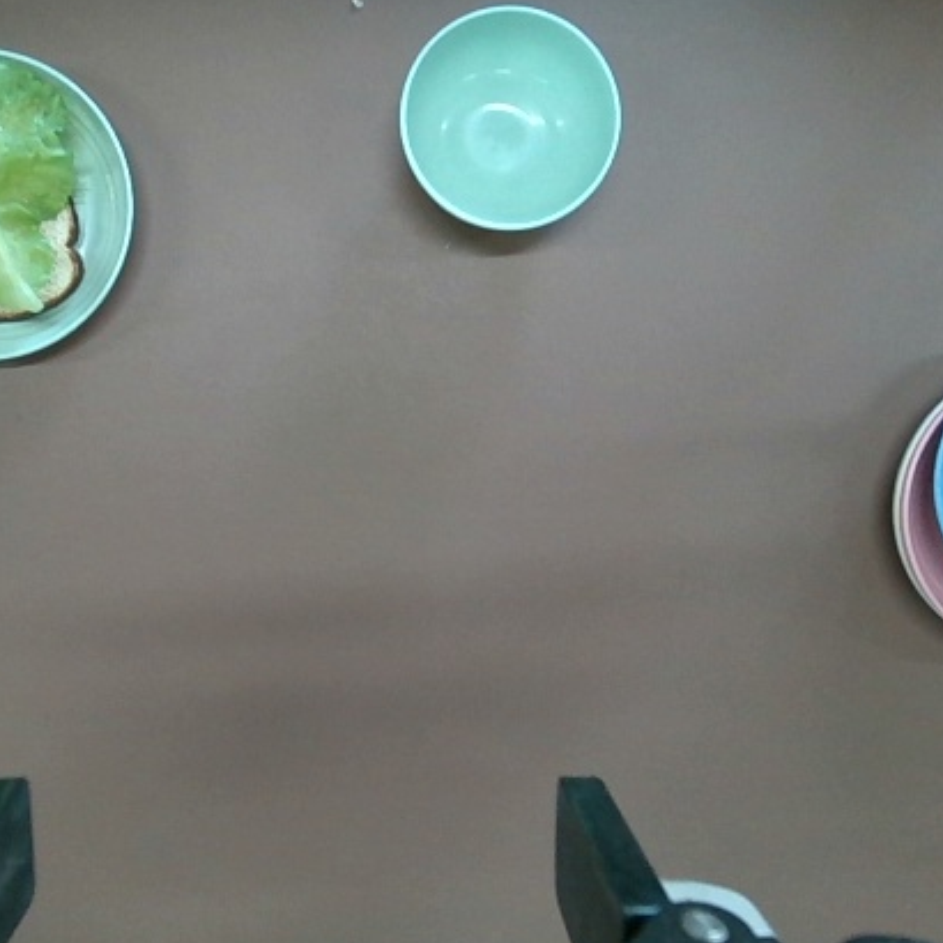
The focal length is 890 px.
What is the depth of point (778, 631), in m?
0.615
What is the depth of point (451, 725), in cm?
62.0
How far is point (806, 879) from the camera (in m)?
0.626
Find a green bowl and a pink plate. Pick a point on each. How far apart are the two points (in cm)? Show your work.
Green bowl: pixel (511, 104), depth ≈ 57.9 cm
Pink plate: pixel (930, 564), depth ≈ 58.5 cm
Gap in the image plane ≈ 41.0 cm
Depth gap = 58.5 − 57.9 = 0.6 cm
Straight-line distance = √(gap in the image plane² + depth gap²) = √(41.0² + 0.6²) = 41.0 cm
